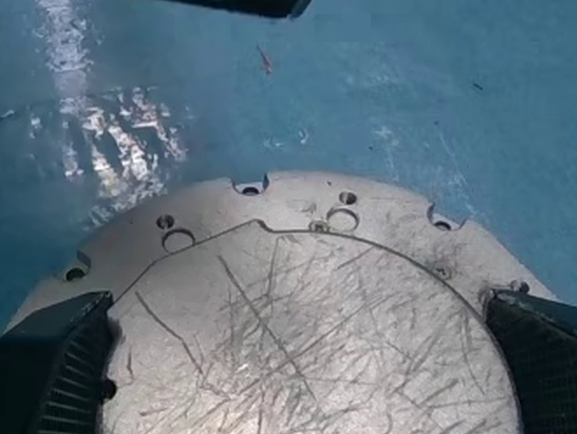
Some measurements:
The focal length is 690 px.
Input: What depth would a depth sensor at the camera report for the lid at (310, 415)? Round it.
Output: roughly 3 inches
Input: From the camera's point of view, how much farther is the surface at (48, 182) than the surface at (347, 210)? Round it.
Output: roughly 2 inches
Input: Can you estimate how far the surface at (292, 426) is from the surface at (413, 6)? Round it.
Output: roughly 7 inches
Input: Where along the depth axis is the surface at (184, 118), counting from the camera? Round it.
Output: roughly 7 inches
Input: which one is more distant the surface at (172, 25) or the surface at (292, 426)
Output: the surface at (172, 25)
Input: Tell me the distance from the camera to the surface at (84, 175). Round it.
Output: roughly 7 inches
